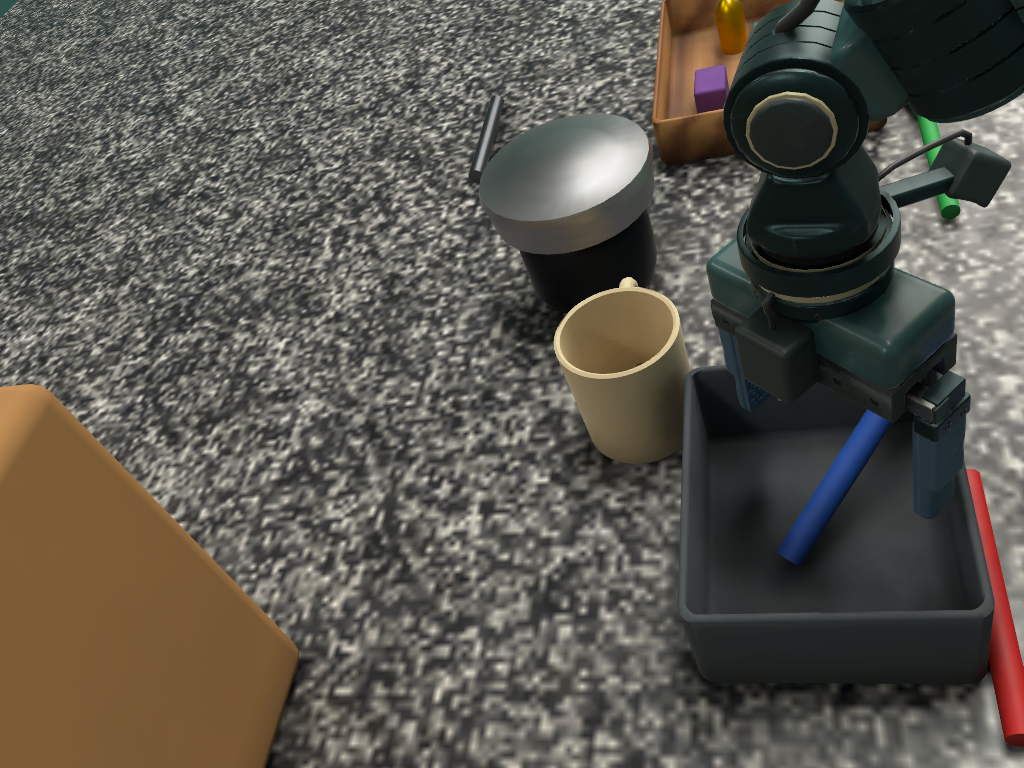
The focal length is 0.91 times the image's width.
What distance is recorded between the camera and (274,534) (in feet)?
2.35

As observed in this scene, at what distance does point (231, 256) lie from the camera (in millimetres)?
1010

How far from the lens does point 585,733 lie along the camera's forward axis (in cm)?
53.6

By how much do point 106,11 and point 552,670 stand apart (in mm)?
1652

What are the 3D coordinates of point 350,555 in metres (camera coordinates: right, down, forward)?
(-0.117, 0.124, 0.678)

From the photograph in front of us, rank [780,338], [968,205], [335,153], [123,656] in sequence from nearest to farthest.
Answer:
[780,338]
[123,656]
[968,205]
[335,153]

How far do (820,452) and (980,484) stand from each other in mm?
96

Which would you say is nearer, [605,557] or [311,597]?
[605,557]

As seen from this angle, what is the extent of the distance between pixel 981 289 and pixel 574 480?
12.63 inches

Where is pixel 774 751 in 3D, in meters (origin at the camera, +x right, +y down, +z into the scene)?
(0.140, 0.196, 0.498)

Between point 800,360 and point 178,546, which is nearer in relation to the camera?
point 800,360

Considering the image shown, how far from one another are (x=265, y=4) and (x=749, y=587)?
1.31 metres

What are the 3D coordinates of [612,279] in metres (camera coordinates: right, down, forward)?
(0.080, -0.083, 0.741)

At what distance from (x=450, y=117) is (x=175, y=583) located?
2.313ft

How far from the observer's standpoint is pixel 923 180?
1.403 ft

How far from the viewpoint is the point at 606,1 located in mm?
1149

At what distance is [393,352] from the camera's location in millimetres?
818

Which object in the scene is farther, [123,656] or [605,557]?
[605,557]

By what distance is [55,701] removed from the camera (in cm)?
42.8

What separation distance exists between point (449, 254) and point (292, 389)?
19.7 cm

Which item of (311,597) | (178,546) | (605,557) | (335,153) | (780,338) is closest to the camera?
(780,338)

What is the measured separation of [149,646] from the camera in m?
0.49

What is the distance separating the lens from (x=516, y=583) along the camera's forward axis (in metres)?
0.62
